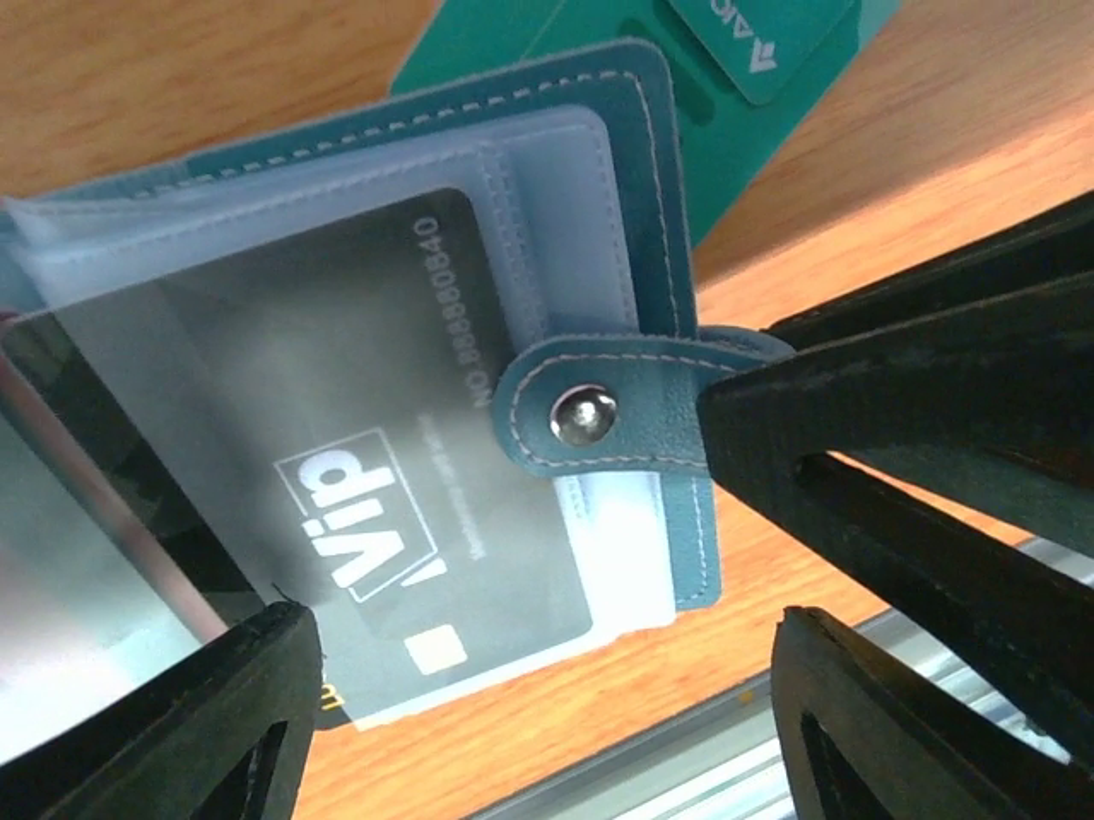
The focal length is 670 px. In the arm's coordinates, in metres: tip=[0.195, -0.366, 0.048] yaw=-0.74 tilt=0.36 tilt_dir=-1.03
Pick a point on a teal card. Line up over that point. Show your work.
Teal card: at (739, 111)
Where the gripper would land: (512, 563)
Offset right in the picture ≈ 0.043 m
Offset up in the picture ≈ 0.063 m
Picture right, in the arm's axes = (cos(yaw), sin(yaw)) = (cos(-0.74), sin(-0.74)) = (0.738, -0.674)
Picture up, in the arm's axes = (-sin(yaw), cos(yaw)) = (0.674, 0.738)
Move = offset right × picture right + offset up × picture up = 0.043 × (0.738, -0.674) + 0.063 × (0.674, 0.738) = (0.074, 0.018) m
Goal = tip + move = (0.195, -0.366) + (0.074, 0.018) = (0.269, -0.348) m
Length of the move = √(0.074² + 0.018²) = 0.076 m
Lined up to begin with (within 0.02 m)? 0.076 ≥ 0.02, so no
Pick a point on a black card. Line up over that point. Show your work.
Black card: at (305, 376)
Where the gripper would land: (512, 563)
Offset right in the picture ≈ -0.026 m
Offset up in the picture ≈ 0.039 m
Picture right, in the arm's axes = (cos(yaw), sin(yaw)) = (cos(-0.74), sin(-0.74)) = (0.738, -0.674)
Picture up, in the arm's axes = (-sin(yaw), cos(yaw)) = (0.674, 0.738)
Move = offset right × picture right + offset up × picture up = -0.026 × (0.738, -0.674) + 0.039 × (0.674, 0.738) = (0.007, 0.046) m
Goal = tip + move = (0.195, -0.366) + (0.007, 0.046) = (0.202, -0.320) m
Length of the move = √(0.007² + 0.046²) = 0.047 m
Lined up to begin with (within 0.02 m)? 0.047 ≥ 0.02, so no
